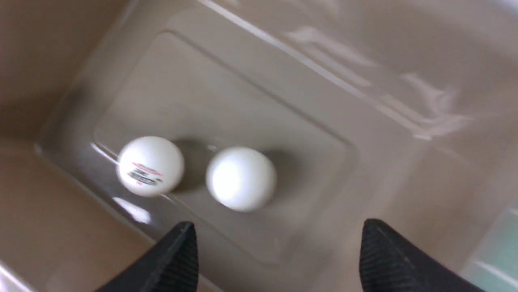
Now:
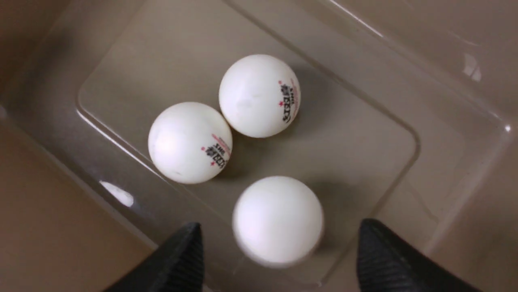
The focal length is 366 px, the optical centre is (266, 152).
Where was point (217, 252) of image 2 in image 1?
[204, 250]
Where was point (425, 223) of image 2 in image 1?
hidden
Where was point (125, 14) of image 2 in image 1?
[128, 66]
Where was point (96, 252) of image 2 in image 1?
[108, 252]
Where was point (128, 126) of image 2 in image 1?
hidden
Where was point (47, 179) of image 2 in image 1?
[72, 199]
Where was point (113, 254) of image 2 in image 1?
[122, 253]
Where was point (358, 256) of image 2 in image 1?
on the gripper
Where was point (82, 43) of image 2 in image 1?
[96, 91]
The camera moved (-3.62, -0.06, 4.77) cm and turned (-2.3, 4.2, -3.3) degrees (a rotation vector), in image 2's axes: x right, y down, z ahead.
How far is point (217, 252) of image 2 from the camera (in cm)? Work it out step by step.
Same point in image 1: (204, 250)
Lens distortion: small
Corrected for the turn = (204, 250) rotated by (2.3, -4.2, 3.3) degrees = (172, 231)
Shift in x = 172 - 217 = -45 px
Pixels from centre = 172 - 266 = -94 px
Depth = (focal length × move right - pixels from centre × move ahead) / shift = (366 × (-3.62) - (-94) × 4.77) / (-45) = (-1324.92 - (-448.38)) / (-45) = -876.54 / (-45) = 19.5 cm
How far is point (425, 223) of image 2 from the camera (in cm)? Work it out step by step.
Same point in image 1: hidden, so can't triangulate
Estimated depth ≈ 18.8 cm
